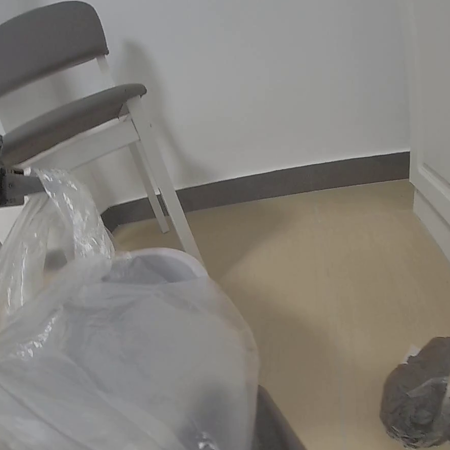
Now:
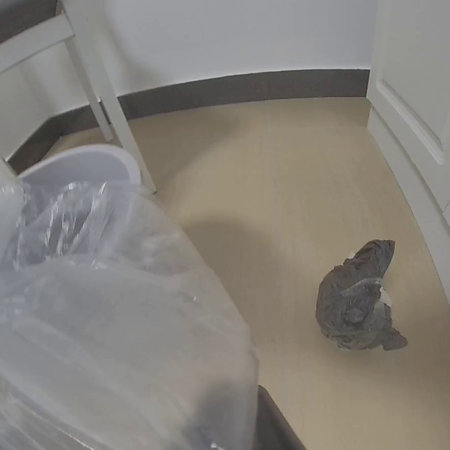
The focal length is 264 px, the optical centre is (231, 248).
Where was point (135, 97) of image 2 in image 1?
[192, 191]
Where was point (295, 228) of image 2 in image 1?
[352, 321]
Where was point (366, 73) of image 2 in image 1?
[406, 156]
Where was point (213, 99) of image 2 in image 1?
[263, 192]
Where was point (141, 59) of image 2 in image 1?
[195, 156]
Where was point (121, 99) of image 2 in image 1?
[178, 193]
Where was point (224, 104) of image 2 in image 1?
[273, 196]
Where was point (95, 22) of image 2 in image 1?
[154, 122]
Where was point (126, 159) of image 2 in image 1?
[196, 264]
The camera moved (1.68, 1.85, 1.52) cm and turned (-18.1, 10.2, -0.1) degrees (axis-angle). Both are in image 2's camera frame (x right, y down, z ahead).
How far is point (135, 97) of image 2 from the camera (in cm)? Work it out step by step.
In image 1: (192, 191)
Lens distortion: too large to triangulate
Depth by eye ≈ 77.6 cm
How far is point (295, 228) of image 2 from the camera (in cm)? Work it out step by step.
In image 1: (352, 321)
Lens distortion: too large to triangulate
Depth by eye ≈ 45.8 cm
